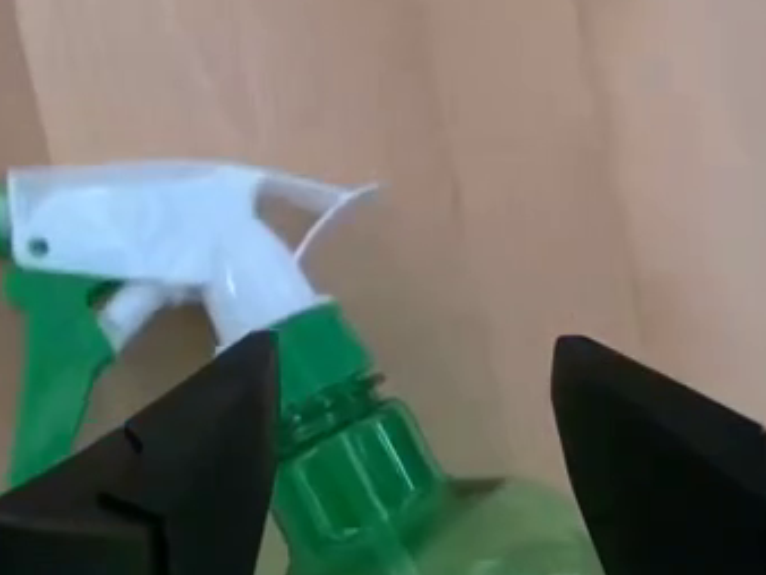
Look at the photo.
Question: relative position of the green spray bottle wrt fingertips in gripper coords
Reply in plain English.
Answer: Roughly 0.5cm right, 4.6cm down and 0.9cm forward.

